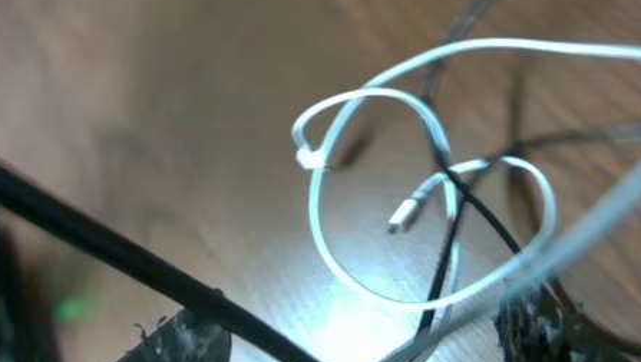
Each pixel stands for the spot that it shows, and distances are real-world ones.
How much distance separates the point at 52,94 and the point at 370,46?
35.3cm

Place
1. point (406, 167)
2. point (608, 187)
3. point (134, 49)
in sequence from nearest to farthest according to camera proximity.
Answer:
point (608, 187), point (406, 167), point (134, 49)

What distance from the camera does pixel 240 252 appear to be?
339 millimetres

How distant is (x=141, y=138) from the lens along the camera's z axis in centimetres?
40.9

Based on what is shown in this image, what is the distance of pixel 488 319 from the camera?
9.77 inches

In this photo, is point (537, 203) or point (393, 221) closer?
point (537, 203)

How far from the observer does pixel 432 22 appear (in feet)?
0.93

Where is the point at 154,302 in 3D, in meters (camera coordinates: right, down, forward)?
(-0.129, 0.094, 0.376)

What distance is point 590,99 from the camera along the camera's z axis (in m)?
0.23

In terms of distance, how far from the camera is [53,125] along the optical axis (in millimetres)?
477

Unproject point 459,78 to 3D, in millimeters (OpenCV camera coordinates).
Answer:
(83, -61, 271)

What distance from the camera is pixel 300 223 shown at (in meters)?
0.32

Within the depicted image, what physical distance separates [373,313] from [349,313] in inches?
0.64

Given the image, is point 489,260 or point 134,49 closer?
point 489,260

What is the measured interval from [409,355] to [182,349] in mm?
215

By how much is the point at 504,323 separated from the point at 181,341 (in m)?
0.06

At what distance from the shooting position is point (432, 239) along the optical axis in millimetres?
268

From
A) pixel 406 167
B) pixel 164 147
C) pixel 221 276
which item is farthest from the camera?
pixel 164 147

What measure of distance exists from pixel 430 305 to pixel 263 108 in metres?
0.18

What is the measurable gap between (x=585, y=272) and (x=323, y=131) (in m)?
0.18

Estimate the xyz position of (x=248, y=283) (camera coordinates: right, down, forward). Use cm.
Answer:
(-4.9, 7.1, 33.2)

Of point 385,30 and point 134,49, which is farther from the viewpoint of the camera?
point 134,49

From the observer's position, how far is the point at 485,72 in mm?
264
